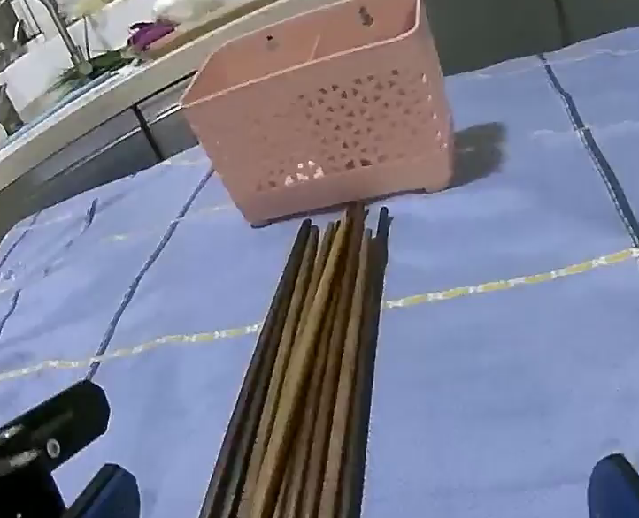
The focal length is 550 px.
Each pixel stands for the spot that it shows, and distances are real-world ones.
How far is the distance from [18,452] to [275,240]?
0.856 ft

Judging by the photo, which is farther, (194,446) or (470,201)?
(470,201)

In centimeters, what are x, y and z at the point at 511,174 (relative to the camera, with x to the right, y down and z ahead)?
(11.8, -5.4, 32.0)

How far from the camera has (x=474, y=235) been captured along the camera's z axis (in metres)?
0.288

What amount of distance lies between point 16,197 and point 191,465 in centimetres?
69.5

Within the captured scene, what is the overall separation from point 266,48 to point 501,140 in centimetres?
18.8

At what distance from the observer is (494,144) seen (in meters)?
0.362

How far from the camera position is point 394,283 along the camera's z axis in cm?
28.3

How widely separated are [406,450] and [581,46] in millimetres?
457

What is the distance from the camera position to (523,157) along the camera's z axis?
1.086 ft

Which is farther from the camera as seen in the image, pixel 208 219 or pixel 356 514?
pixel 208 219

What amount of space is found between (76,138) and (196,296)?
0.541 meters

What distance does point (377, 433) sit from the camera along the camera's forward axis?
0.214m

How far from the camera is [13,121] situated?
1.027m

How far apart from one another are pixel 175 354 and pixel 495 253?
188 millimetres

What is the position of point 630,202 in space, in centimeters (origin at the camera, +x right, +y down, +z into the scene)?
(16.5, -3.4, 25.6)

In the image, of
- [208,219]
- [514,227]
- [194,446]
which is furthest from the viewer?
[208,219]

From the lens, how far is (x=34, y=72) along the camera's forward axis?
112.4 centimetres

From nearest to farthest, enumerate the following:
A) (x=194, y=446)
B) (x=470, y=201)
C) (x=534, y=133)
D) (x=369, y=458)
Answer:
(x=369, y=458)
(x=194, y=446)
(x=470, y=201)
(x=534, y=133)

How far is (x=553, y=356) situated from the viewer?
0.206 m

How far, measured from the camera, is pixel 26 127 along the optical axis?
984 mm

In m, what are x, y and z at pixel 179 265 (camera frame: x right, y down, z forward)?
(-0.102, 0.004, 0.389)

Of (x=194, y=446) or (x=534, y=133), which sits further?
(x=534, y=133)
